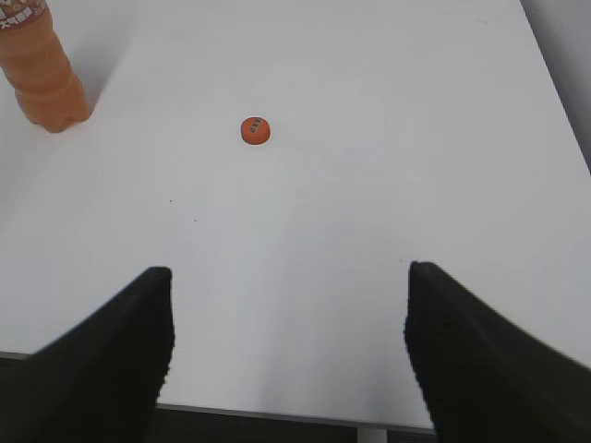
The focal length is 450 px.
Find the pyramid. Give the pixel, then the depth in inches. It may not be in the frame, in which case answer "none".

none

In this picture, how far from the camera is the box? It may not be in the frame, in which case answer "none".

none

How far apart, point to point, are the spot at pixel (201, 116) and the spot at pixel (94, 14)?

9.9 in

